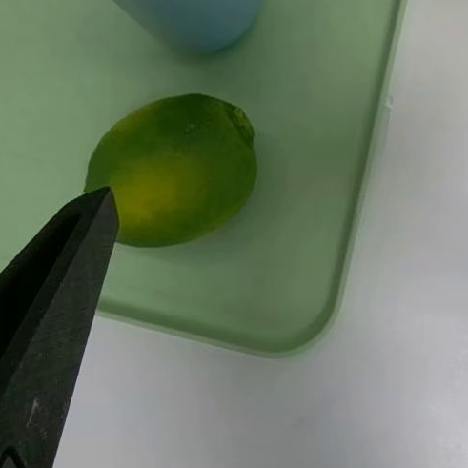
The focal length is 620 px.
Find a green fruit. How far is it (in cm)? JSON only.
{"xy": [175, 164], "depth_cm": 26.5}
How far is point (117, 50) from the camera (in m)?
0.336
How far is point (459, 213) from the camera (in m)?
0.309
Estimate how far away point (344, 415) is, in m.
0.310
